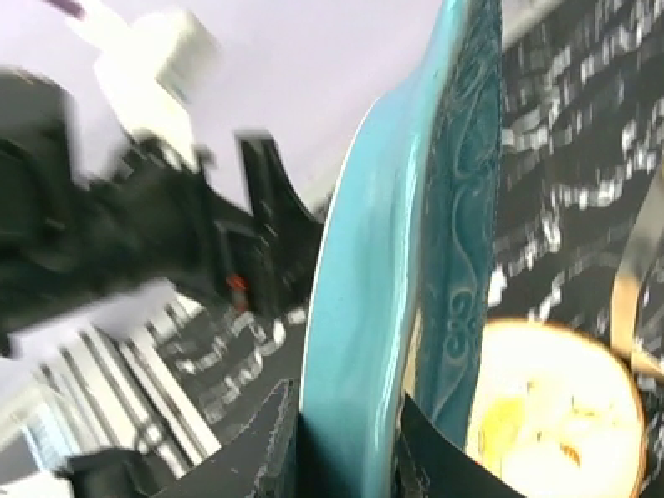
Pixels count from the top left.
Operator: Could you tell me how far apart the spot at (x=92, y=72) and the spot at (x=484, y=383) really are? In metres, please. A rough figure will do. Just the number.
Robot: 0.46
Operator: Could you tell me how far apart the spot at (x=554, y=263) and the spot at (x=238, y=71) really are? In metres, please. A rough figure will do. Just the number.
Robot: 0.39
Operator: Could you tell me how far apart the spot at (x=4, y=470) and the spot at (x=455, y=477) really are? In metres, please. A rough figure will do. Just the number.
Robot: 0.76
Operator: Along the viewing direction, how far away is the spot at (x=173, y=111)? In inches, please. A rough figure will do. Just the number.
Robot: 14
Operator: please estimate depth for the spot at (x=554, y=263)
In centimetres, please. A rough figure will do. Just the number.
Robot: 61
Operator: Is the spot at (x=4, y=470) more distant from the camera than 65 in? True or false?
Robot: False.
